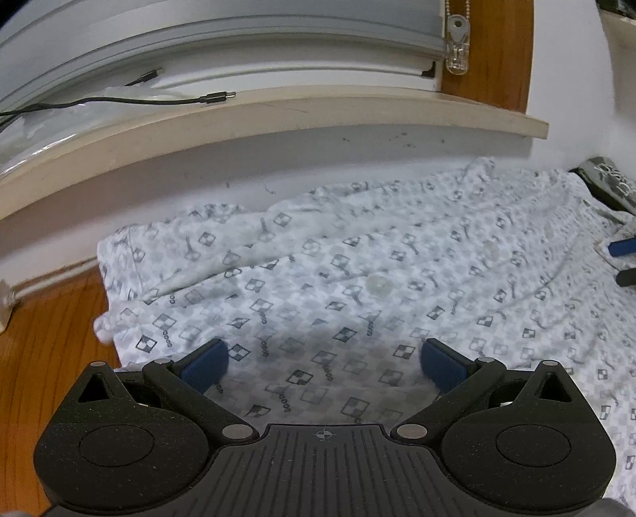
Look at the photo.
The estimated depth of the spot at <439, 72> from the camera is thirty-four centimetres.
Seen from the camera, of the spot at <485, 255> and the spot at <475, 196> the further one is the spot at <475, 196>.
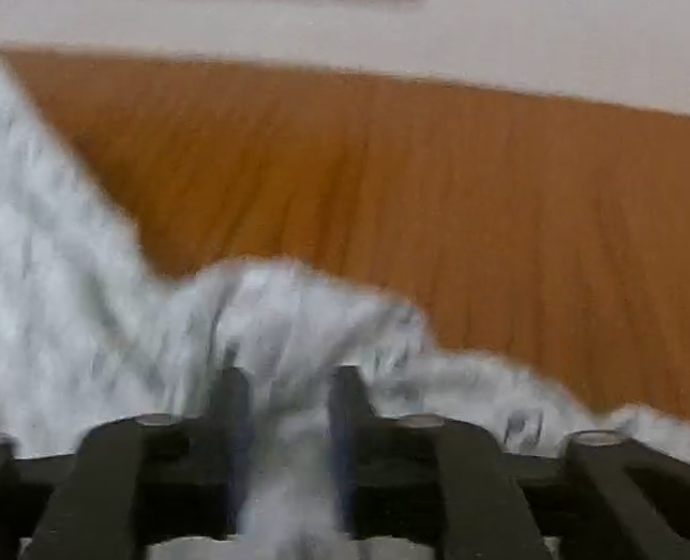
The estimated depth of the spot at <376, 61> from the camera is forty centimetres.
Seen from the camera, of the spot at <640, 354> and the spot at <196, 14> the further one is the spot at <196, 14>.
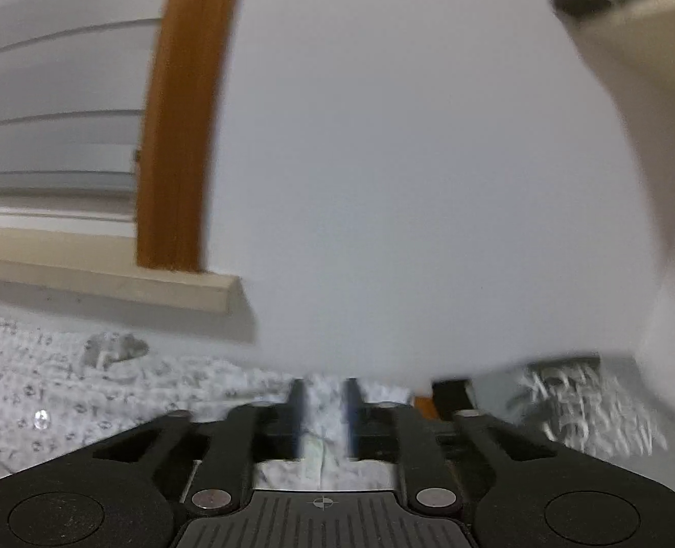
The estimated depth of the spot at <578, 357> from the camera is forty centimetres.
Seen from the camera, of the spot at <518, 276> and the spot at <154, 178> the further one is the spot at <518, 276>.
